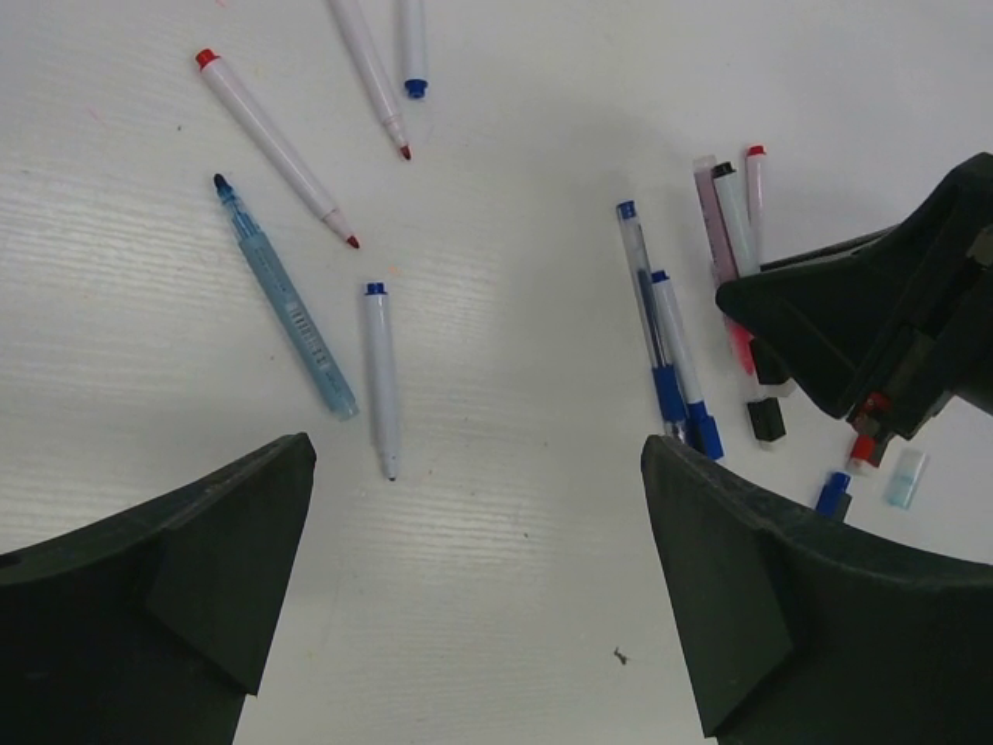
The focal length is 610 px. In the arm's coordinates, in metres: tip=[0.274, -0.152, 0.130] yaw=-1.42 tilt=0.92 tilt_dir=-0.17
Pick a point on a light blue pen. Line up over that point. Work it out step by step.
Light blue pen: pixel (259, 255)
Going straight down, the gripper lands at: (381, 410)
Gap right in the picture ≈ -0.047 m
Gap up in the picture ≈ 0.062 m
Picture right, in the arm's axes = (cos(yaw), sin(yaw)) = (cos(-1.42), sin(-1.42)) = (0.150, -0.989)
Picture up, in the arm's axes = (-sin(yaw), cos(yaw)) = (0.989, 0.150)
Move = gap right · picture right + gap up · picture up = -0.047 · (0.150, -0.989) + 0.062 · (0.989, 0.150) = (0.054, 0.056) m
New position = tip + move = (0.274, -0.152) + (0.054, 0.056) = (0.328, -0.096) m
Distance to move = √(0.054² + 0.056²) = 0.078 m
Lined up already (within 0.02 m)? 0.078 ≥ 0.02, so no
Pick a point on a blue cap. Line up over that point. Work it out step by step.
Blue cap: pixel (415, 86)
Going straight down, the gripper lands at: (381, 410)
Gap right in the picture ≈ 0.014 m
Gap up in the picture ≈ 0.136 m
Picture right, in the arm's axes = (cos(yaw), sin(yaw)) = (cos(-1.42), sin(-1.42)) = (0.150, -0.989)
Picture up, in the arm's axes = (-sin(yaw), cos(yaw)) = (0.989, 0.150)
Move = gap right · picture right + gap up · picture up = 0.014 · (0.150, -0.989) + 0.136 · (0.989, 0.150) = (0.137, 0.007) m
New position = tip + move = (0.274, -0.152) + (0.137, 0.007) = (0.411, -0.145) m
Distance to move = √(0.137² + 0.007²) = 0.137 m
Lined up already (within 0.02 m)? 0.137 ≥ 0.02, so no
